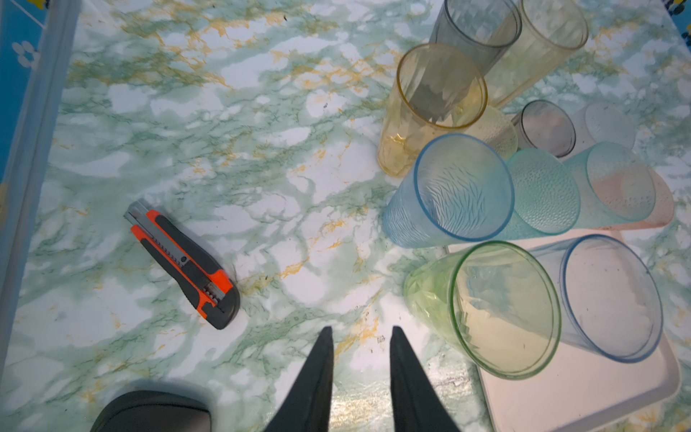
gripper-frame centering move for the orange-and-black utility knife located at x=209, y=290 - 0.158 meters left, 0.107 meters down
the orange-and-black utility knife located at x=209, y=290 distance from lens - 0.256 meters
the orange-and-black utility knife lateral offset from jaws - 0.158 meters left
